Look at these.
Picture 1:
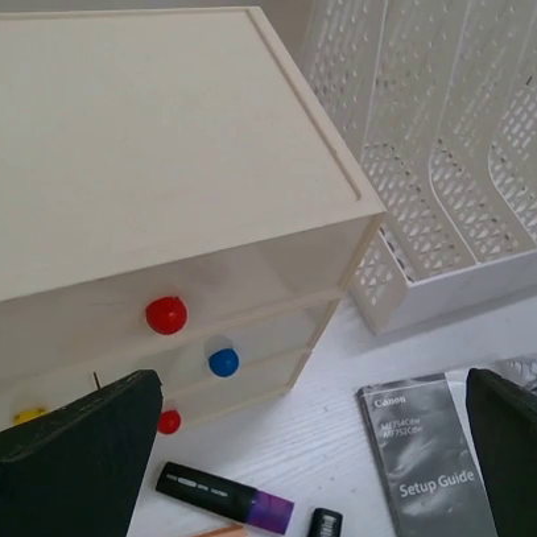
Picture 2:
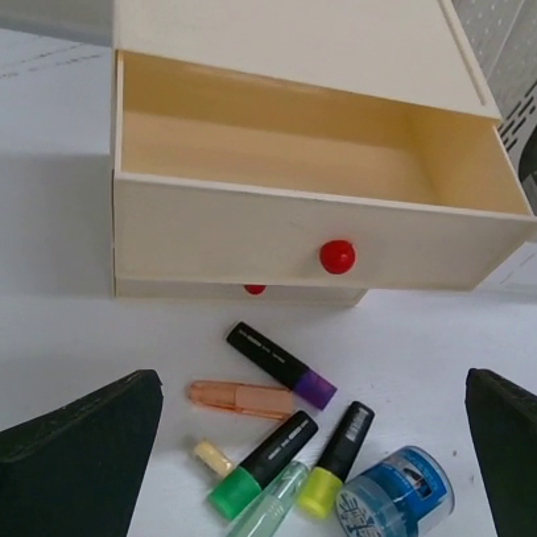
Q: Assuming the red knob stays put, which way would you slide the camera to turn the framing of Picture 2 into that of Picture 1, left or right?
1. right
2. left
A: 1. right
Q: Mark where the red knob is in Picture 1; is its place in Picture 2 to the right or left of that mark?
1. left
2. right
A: 2. right
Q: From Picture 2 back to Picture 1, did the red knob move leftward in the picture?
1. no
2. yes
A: 2. yes
